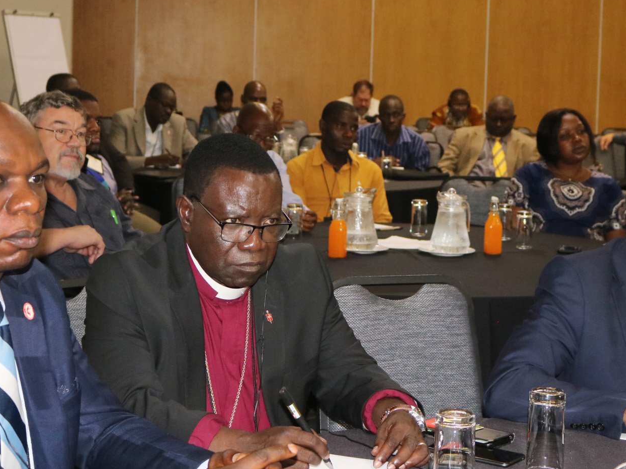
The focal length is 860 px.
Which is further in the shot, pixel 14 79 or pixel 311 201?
pixel 14 79

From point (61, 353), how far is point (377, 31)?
447 inches

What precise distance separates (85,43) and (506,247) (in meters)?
8.77

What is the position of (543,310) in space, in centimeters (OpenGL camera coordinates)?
(60, -20, -226)

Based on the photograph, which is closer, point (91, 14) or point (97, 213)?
point (97, 213)

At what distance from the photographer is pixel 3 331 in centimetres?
159

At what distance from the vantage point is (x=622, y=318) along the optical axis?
7.26 feet

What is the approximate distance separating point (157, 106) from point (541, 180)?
483 centimetres

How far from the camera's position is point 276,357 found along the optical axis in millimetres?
2145

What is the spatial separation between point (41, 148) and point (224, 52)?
10.6m

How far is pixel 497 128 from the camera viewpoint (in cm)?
864

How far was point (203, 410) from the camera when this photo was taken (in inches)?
81.0

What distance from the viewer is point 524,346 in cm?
218

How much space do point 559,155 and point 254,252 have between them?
326 cm

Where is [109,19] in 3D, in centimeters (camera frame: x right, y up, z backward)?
(-272, 288, -1155)

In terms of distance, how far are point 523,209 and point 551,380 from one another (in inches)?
99.8

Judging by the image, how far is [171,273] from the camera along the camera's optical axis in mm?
2133

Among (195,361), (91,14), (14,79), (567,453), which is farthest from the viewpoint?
(91,14)

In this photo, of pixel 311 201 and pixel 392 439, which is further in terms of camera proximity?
pixel 311 201

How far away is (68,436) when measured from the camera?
5.37ft

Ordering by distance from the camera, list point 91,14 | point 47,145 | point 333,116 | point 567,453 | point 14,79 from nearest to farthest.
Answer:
point 567,453
point 47,145
point 333,116
point 14,79
point 91,14

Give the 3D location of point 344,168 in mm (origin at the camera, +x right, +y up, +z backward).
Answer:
(203, 427, -5588)

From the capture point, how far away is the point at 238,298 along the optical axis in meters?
2.20
